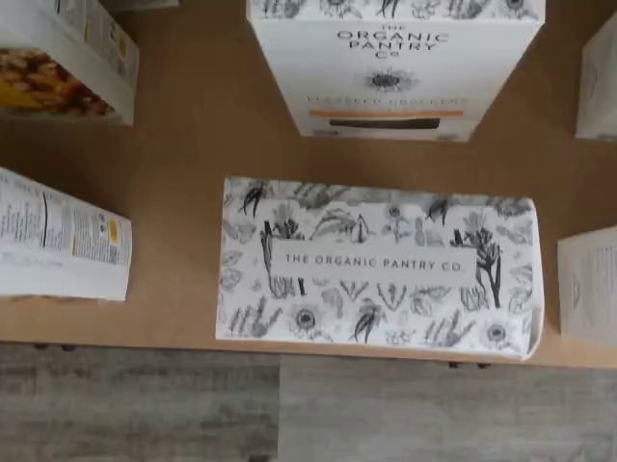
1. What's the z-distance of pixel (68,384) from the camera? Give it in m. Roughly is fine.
0.48 m
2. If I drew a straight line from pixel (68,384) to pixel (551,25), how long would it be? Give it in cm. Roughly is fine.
47 cm
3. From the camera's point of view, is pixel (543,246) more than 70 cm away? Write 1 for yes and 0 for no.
0
